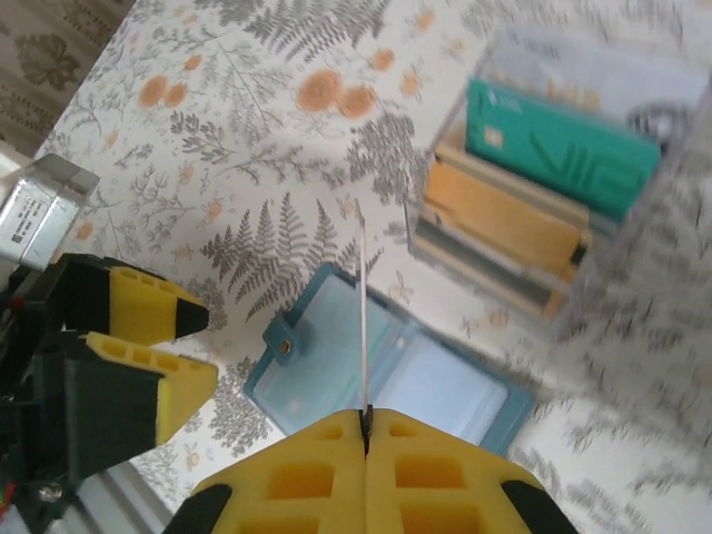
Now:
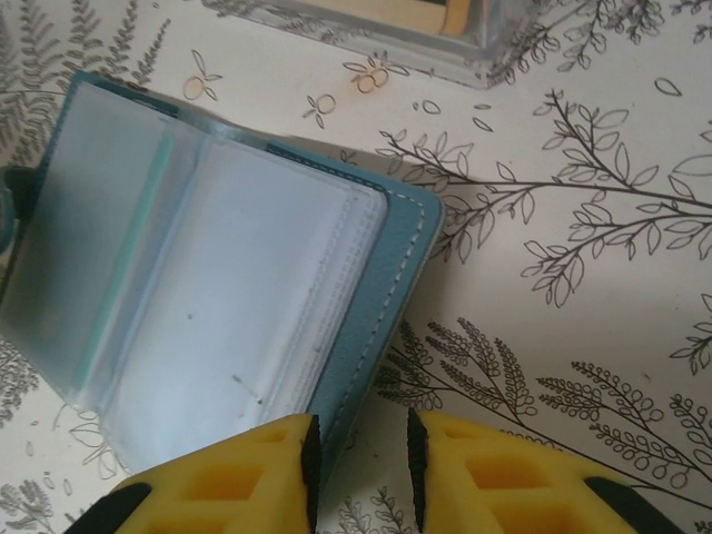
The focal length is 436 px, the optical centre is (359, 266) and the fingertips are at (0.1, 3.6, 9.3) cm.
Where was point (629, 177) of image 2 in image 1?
[616, 401]
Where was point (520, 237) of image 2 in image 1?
[563, 418]
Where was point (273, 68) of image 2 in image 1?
[444, 297]
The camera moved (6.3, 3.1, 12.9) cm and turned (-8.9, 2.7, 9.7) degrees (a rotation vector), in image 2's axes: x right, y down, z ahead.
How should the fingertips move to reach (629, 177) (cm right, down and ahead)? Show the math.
In image 1: (616, 401)
Lens distortion: small
Corrected for the turn = (616, 401) rotated by (8.9, -2.7, -9.7) degrees = (595, 287)
Disparity in y = 287 − 177 = 110 px
Pixels from centre = 287 − 266 = 21 px
Depth = (focal length × move down − pixels from centre × move ahead) / disparity = (436 × 3.1 − 21 × 12.9) / 110 = (1351.6 − 270.9) / 110 = 1080.7 / 110 = 9.8 cm
Right of the camera = (x − centre x) × depth / focal length = (629 − 359) × 9.8 / 436 = 6.1 cm
Down from the camera = (y − centre y) × depth / focal length = (177 − 266) × 9.8 / 436 = -2.0 cm
From the fingertips = (right, down, depth) − fingertips = (6.1, -2.0, 9.8) − (0.1, 3.6, 9.3) = (6.0, -5.6, 0.5) cm
Is that point where the fingertips would close? no
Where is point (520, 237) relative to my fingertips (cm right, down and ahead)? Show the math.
In image 1: (563, 418)
Lens distortion: small
Corrected for the turn = (563, 418) rotated by (8.9, -2.7, -9.7) degrees = (548, 311)
Disparity in y = 311 − 237 = 74 px
Pixels from centre = 311 − 266 = 45 px
Depth = (focal length × move down − pixels from centre × move ahead) / disparity = (436 × 3.1 − 45 × 12.9) / 74 = (1351.6 − 580.5) / 74 = 771.1 / 74 = 10.4 cm
Right of the camera = (x − centre x) × depth / focal length = (520 − 359) × 10.4 / 436 = 3.8 cm
Down from the camera = (y − centre y) × depth / focal length = (237 − 266) × 10.4 / 436 = -0.7 cm
From the fingertips = (right, down, depth) − fingertips = (3.8, -0.7, 10.4) − (0.1, 3.6, 9.3) = (3.7, -4.3, 1.1) cm
Is that point where the fingertips would close? no
